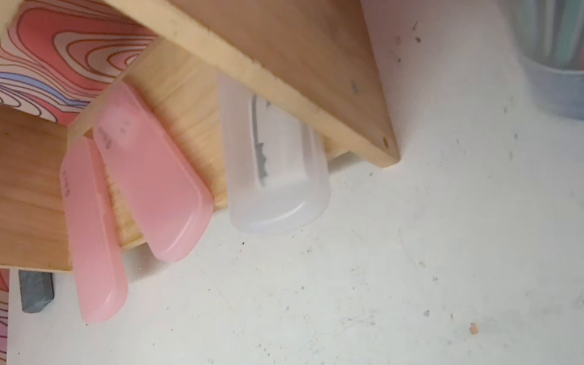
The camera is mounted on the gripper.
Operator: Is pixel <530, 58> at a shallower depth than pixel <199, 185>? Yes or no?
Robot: yes
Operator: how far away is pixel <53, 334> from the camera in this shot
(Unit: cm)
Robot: 57.1 centimetres
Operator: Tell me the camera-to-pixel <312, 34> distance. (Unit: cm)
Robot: 26.3 centimetres
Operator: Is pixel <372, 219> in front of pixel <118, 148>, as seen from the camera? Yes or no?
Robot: yes
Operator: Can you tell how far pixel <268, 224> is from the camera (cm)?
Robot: 29.2 centimetres
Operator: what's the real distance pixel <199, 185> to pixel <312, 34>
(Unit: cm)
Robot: 14.6 centimetres
